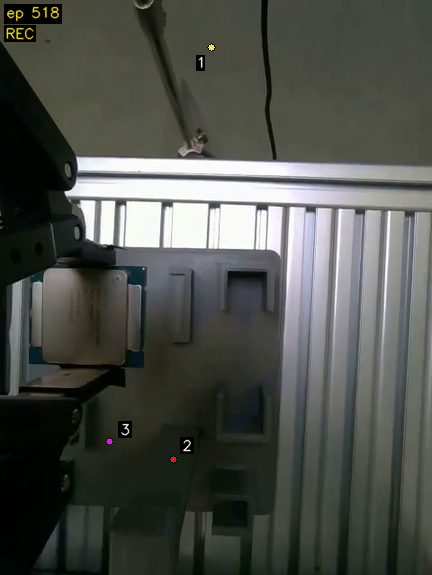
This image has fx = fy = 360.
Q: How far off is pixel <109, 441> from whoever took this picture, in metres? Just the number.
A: 0.295
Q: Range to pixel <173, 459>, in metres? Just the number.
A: 0.225
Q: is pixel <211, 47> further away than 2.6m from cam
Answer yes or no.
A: no
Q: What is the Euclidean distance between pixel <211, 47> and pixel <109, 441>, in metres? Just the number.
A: 1.197
